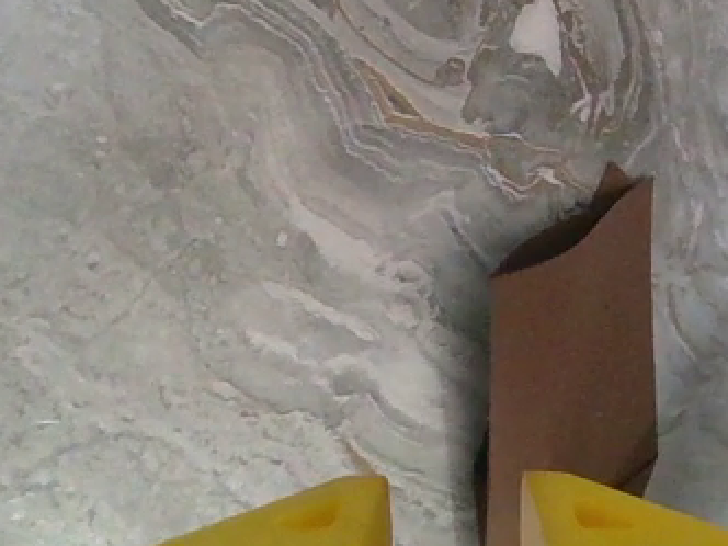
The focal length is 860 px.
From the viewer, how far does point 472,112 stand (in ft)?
0.655

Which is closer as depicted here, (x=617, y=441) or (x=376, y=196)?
(x=376, y=196)

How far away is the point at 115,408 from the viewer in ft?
0.506

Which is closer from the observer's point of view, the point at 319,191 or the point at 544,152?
the point at 319,191

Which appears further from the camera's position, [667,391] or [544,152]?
[667,391]

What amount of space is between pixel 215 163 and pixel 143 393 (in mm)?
43

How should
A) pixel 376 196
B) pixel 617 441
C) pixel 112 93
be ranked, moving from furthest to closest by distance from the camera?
pixel 617 441
pixel 376 196
pixel 112 93

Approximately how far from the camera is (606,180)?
0.240 meters

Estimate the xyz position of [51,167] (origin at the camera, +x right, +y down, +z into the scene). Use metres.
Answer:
(-0.049, -0.017, 0.139)

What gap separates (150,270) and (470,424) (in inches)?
3.88

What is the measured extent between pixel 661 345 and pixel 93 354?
0.623ft

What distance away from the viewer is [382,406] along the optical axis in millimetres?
197

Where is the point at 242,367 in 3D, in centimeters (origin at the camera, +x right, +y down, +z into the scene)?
(-2.3, 1.8, 17.0)

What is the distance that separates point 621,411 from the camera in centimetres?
26.3

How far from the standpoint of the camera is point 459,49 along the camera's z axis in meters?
0.193

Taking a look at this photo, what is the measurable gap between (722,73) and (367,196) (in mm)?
159

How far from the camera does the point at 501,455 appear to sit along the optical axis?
0.217 metres

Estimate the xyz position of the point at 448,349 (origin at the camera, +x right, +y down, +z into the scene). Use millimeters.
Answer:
(21, 18, 208)

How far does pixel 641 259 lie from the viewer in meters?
0.257

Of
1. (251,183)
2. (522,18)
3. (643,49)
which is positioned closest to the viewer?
(251,183)

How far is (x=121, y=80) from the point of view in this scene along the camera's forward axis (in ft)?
0.471

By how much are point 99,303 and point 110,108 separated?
33mm

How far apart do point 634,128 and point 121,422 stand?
16.6 centimetres
